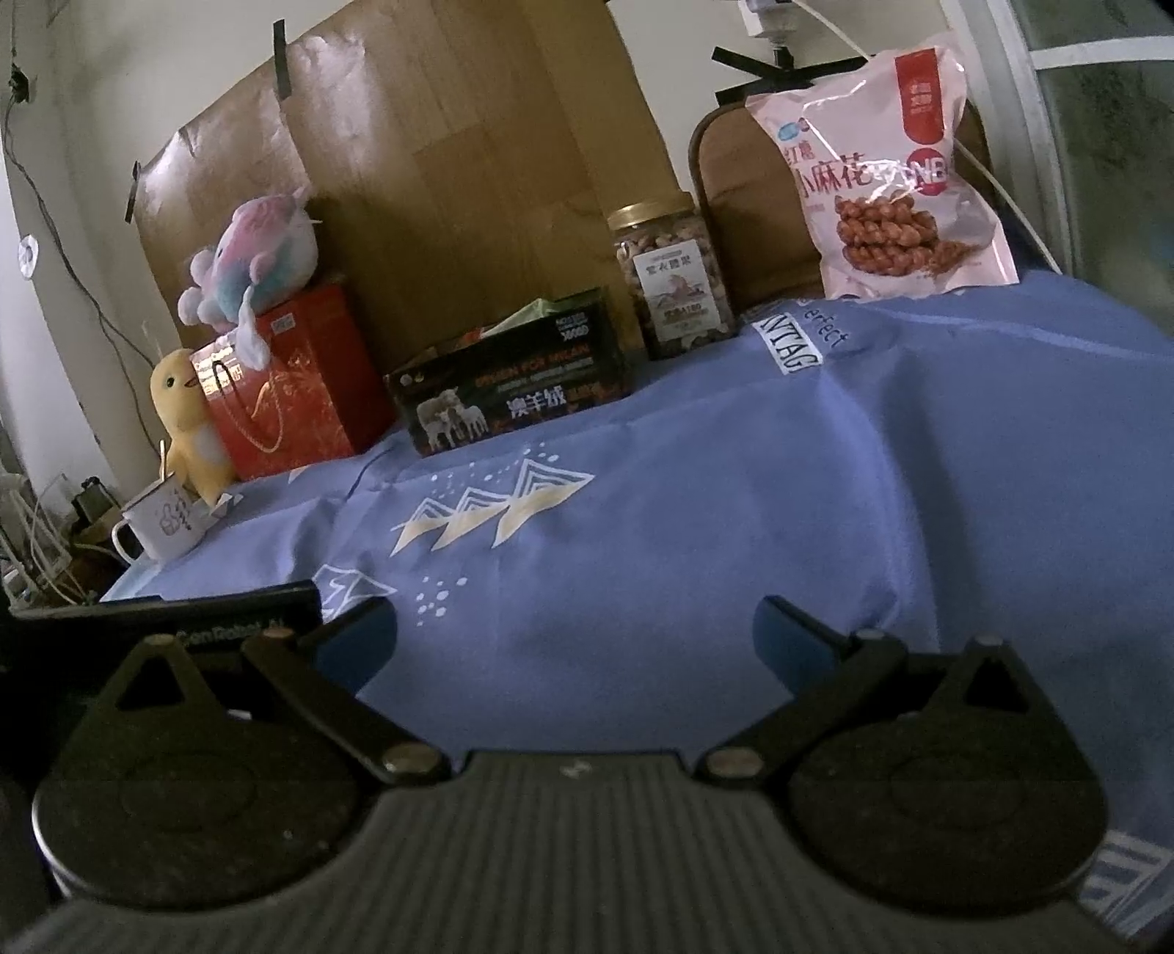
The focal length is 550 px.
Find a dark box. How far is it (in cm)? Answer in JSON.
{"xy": [510, 382], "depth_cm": 43.6}
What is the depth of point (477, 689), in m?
0.204
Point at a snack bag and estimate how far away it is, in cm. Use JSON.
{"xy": [891, 176], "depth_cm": 35.0}
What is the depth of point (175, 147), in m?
0.519
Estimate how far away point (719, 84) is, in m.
0.452
